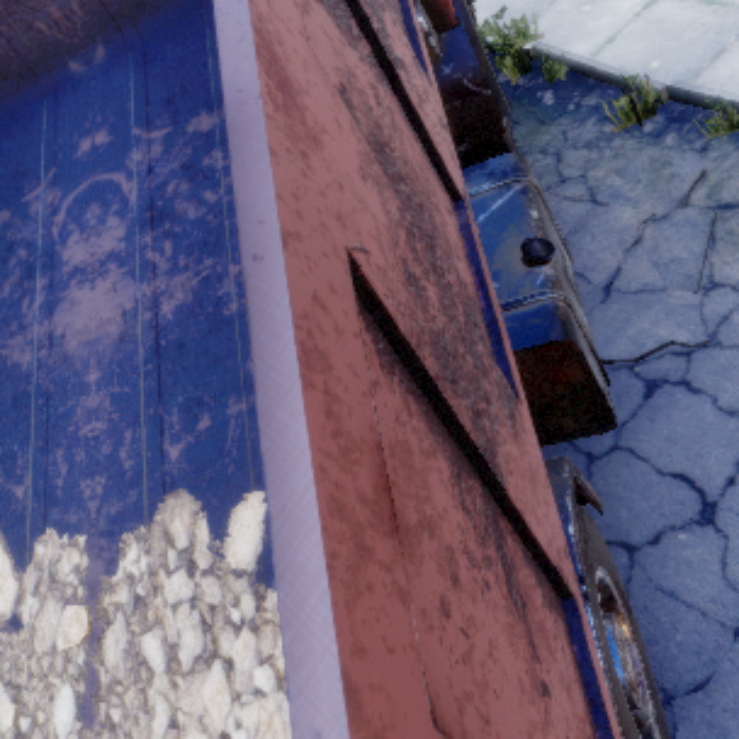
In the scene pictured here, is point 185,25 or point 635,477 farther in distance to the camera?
point 635,477

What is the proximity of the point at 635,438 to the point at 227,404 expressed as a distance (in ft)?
10.0

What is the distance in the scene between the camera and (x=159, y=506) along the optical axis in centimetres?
265

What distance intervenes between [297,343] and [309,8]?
101 cm

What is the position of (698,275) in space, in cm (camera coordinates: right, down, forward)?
(202, -64, 537)

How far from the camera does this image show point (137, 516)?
272 cm

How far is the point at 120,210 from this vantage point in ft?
10.3

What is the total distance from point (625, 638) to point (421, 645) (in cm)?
293

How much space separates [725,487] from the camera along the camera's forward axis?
467 centimetres

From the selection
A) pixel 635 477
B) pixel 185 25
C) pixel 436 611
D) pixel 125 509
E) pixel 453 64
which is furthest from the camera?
pixel 453 64

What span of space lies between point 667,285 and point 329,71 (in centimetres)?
428

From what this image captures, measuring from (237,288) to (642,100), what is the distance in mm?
4667

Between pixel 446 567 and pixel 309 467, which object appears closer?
pixel 309 467

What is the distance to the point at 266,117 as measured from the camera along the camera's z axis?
1141 millimetres

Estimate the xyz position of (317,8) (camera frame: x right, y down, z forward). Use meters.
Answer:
(-0.12, -0.85, 1.73)

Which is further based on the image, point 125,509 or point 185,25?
point 185,25

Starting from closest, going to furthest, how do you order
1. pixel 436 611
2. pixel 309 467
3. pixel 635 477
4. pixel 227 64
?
pixel 309 467, pixel 227 64, pixel 436 611, pixel 635 477

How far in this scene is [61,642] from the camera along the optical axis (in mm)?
2643

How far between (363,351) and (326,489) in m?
0.32

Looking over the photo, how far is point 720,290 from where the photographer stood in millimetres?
5300

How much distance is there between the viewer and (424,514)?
140 centimetres

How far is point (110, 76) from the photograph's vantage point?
338 centimetres

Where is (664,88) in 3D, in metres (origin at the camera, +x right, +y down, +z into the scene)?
(2.24, -2.21, 6.27)
